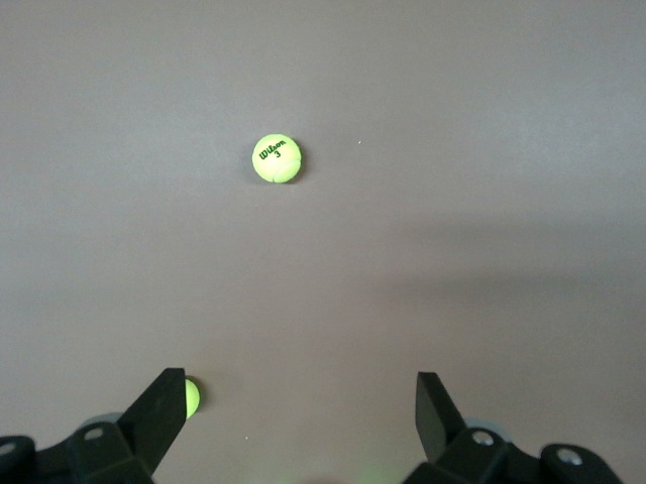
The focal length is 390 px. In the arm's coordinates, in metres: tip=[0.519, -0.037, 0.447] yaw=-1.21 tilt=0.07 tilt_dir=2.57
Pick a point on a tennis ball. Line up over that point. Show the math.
Tennis ball: at (277, 153)
Spot straight below the gripper: (335, 249)
Offset right in the picture ≈ -0.075 m
Offset up in the picture ≈ 0.142 m
Picture right, in the arm's axes = (cos(yaw), sin(yaw)) = (cos(-1.21), sin(-1.21)) = (0.353, -0.936)
Picture up, in the arm's axes = (-sin(yaw), cos(yaw)) = (0.936, 0.353)
Move = offset right * picture right + offset up * picture up = -0.075 * (0.353, -0.936) + 0.142 * (0.936, 0.353) = (0.106, 0.120) m
New position = tip + move = (0.519, -0.037) + (0.106, 0.120) = (0.625, 0.083) m
Distance to move = sqrt(0.106^2 + 0.120^2) = 0.160 m
Lined up before the move (within 0.02 m)? 0.160 >= 0.02, so no
